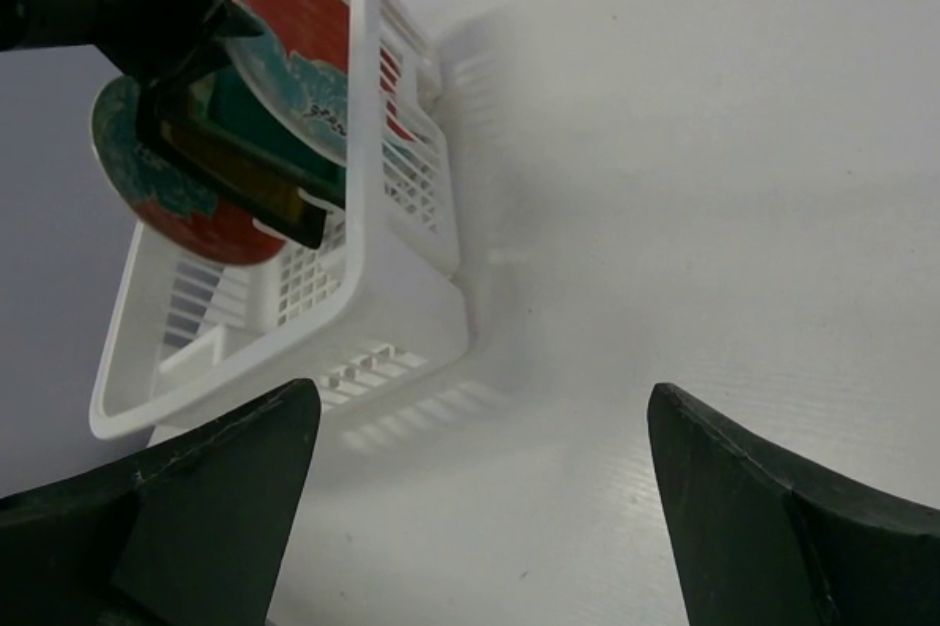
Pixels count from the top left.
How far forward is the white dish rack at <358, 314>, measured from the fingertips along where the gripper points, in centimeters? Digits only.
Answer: 14.7
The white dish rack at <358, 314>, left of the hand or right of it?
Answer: left
